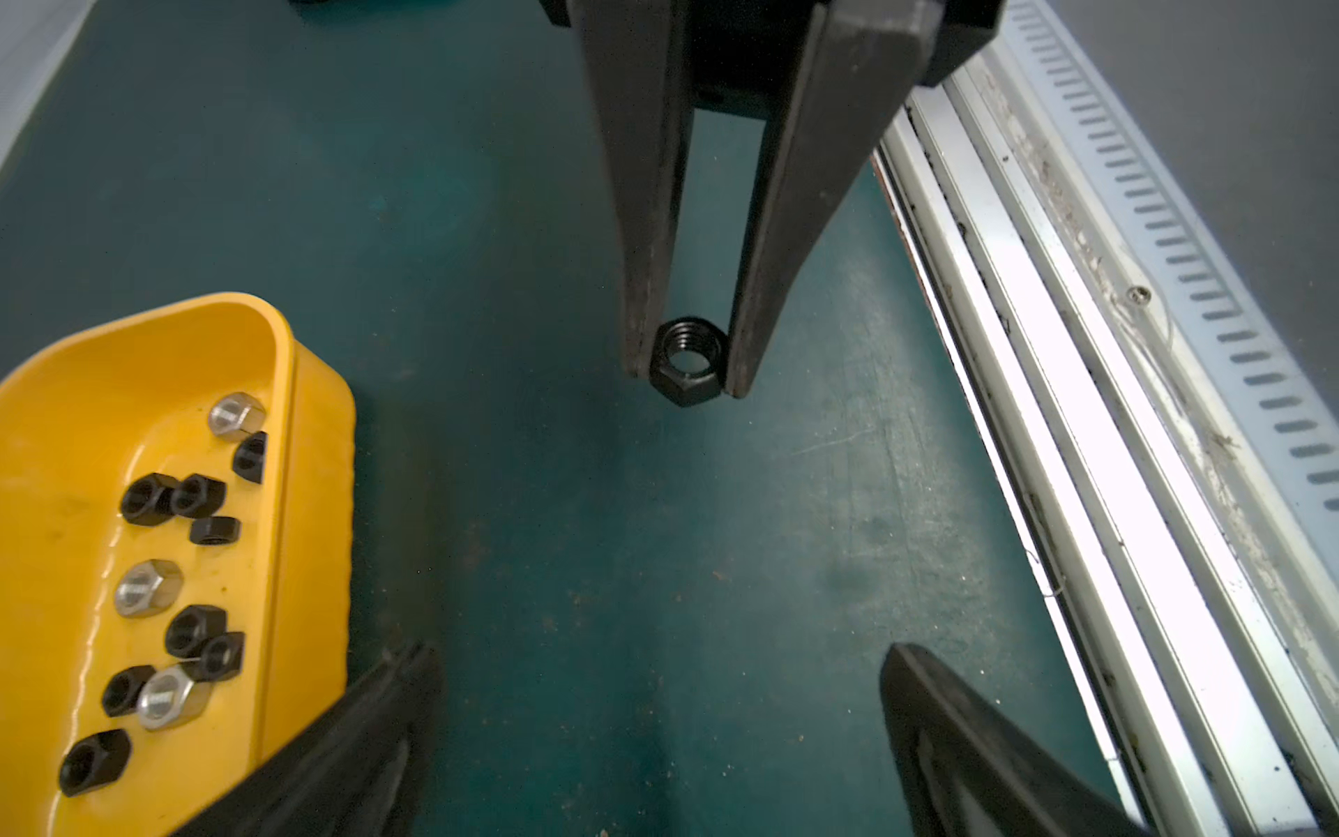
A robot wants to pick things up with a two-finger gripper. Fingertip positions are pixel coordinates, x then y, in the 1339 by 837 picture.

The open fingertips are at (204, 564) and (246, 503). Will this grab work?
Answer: Yes

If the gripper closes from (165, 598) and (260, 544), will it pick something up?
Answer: No

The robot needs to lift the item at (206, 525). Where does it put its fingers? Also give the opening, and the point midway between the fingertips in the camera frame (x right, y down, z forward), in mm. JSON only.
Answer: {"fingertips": [[225, 565], [229, 504]], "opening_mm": 32, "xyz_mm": [-231, 64, 248]}

